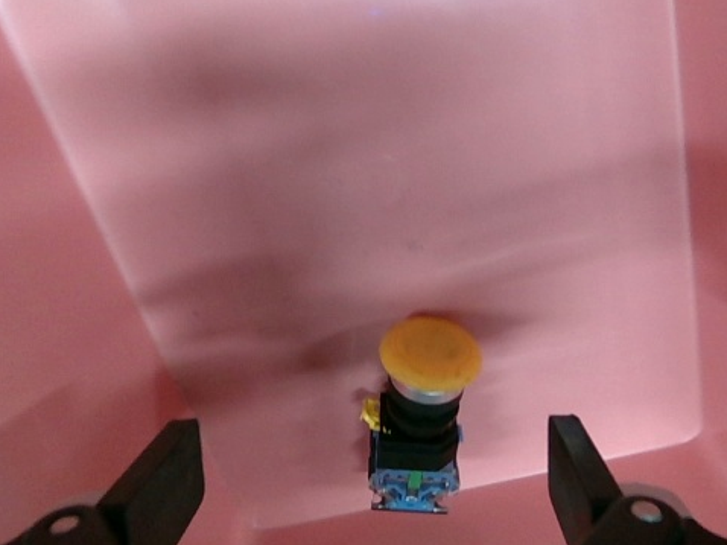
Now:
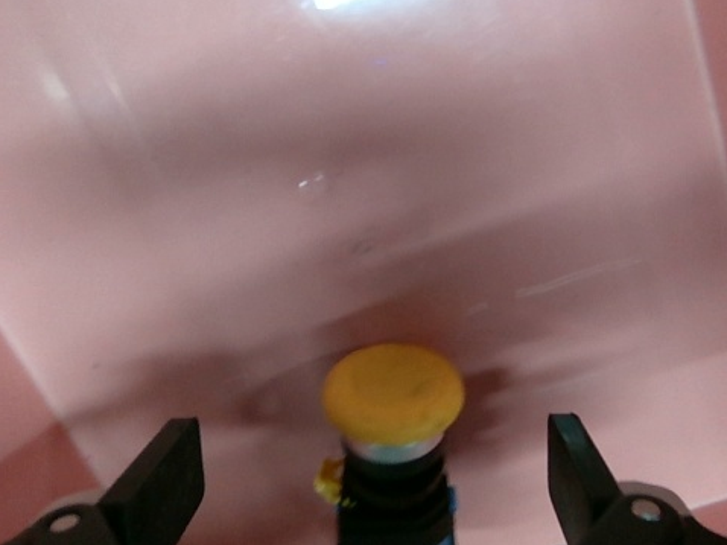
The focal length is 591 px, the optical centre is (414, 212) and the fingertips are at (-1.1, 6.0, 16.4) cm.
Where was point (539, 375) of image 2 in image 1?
[529, 342]
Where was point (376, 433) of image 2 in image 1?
[416, 381]
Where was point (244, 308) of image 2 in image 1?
[320, 280]
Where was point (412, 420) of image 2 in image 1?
[448, 376]
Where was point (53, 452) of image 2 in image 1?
[160, 390]
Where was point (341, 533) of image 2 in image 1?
[377, 450]
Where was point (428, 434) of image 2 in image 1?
[455, 384]
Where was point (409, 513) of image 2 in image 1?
[431, 441]
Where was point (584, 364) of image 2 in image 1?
[561, 333]
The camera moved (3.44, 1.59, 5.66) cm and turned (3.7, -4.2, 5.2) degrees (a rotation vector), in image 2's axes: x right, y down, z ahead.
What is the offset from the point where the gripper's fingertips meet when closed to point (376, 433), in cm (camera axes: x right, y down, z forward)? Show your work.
Match in image 1: (416, 381)
Lens distortion: small
With the camera's turn undone = (416, 381) rotated by (-3.7, 4.2, -5.2) degrees = (477, 421)
Parallax in x = 477 - 376 = 101 px
Pixels from centre = 477 - 414 = 63 px
Depth = (focal length · move right - pixels from centre · move ahead) / parallax = (591 · 3.44 - 63 · 5.66) / 101 = (2033.04 - 356.58) / 101 = 1676.46 / 101 = 16.6 cm
Right of the camera = (x - centre x) · depth / focal length = (376 - 414) · 16.6 / 591 = -1.1 cm
Down from the camera = (y - centre y) · depth / focal length = (433 - 212) · 16.6 / 591 = 6.2 cm
Offset = (right, down, depth) - fingertips = (-1.1, 6.2, 16.6) - (-1.1, 6.0, 16.4) = (0.0, 0.2, 0.2) cm
Between the fingers? yes
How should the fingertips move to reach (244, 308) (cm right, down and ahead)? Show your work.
Match in image 1: (320, 280)
Lens distortion: small
With the camera's turn undone = (320, 280) rotated by (-3.7, 4.2, -5.2) degrees = (371, 325)
Parallax in x = 371 - 244 = 127 px
Pixels from centre = 371 - 414 = -43 px
Depth = (focal length · move right - pixels from centre · move ahead) / parallax = (591 · 3.44 - (-43) · 5.66) / 127 = (2033.04 - (-243.38)) / 127 = 2276.42 / 127 = 17.9 cm
Right of the camera = (x - centre x) · depth / focal length = (244 - 414) · 17.9 / 591 = -5.1 cm
Down from the camera = (y - centre y) · depth / focal length = (308 - 212) · 17.9 / 591 = 2.9 cm
Offset = (right, down, depth) - fingertips = (-5.1, 2.9, 17.9) - (-1.1, 6.0, 16.4) = (-4.0, -3.1, 1.5) cm
Between the fingers? no
